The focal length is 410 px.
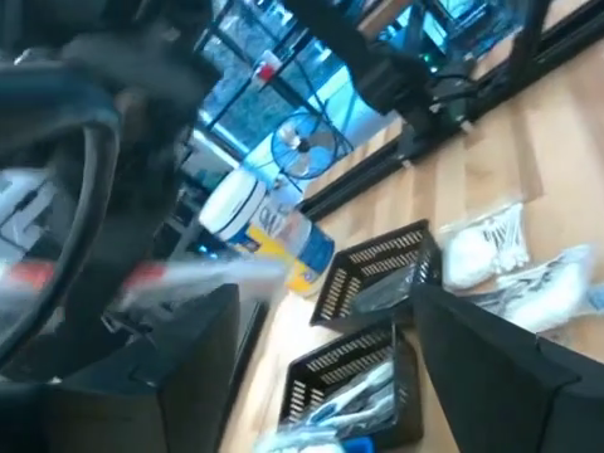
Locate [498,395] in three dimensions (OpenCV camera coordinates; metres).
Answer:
(0.034, 0.029, 0.070)

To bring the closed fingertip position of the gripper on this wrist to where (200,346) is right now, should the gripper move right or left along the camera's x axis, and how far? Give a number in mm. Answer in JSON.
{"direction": "left", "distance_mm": 27}

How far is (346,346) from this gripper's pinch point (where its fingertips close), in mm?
343

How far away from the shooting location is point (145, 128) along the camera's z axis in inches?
7.41

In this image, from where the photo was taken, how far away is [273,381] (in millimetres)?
582

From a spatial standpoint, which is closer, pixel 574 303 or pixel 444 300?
pixel 444 300

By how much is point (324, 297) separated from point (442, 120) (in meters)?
0.328

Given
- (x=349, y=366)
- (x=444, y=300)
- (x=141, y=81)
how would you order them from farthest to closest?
(x=349, y=366) > (x=141, y=81) > (x=444, y=300)

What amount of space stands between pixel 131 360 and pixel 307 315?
0.577 meters

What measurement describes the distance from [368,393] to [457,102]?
44.1 cm

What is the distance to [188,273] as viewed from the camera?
21.5 cm

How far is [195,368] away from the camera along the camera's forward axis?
0.069m

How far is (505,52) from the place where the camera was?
0.627 m

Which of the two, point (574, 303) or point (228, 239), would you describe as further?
point (228, 239)

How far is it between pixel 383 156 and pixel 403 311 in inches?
15.87

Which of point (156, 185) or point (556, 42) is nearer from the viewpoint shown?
point (156, 185)

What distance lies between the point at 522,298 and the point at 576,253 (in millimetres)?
54

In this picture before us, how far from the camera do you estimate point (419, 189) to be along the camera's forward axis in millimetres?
605

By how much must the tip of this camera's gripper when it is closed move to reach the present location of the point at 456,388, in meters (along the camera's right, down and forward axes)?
(0.023, 0.014, -0.025)

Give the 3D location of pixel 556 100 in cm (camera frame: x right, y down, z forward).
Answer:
(30.3, -15.0, 48.5)

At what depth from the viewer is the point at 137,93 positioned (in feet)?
0.560

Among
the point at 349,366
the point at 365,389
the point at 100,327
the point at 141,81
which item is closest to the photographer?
the point at 141,81

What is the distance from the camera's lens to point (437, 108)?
625 mm

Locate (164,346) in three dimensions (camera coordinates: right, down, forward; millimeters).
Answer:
(-23, 20, 68)

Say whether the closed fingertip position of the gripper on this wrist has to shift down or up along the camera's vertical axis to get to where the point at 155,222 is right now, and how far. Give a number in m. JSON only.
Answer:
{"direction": "up", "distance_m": 0.022}

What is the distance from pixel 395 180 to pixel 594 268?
0.384 metres

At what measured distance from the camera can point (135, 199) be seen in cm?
20.8
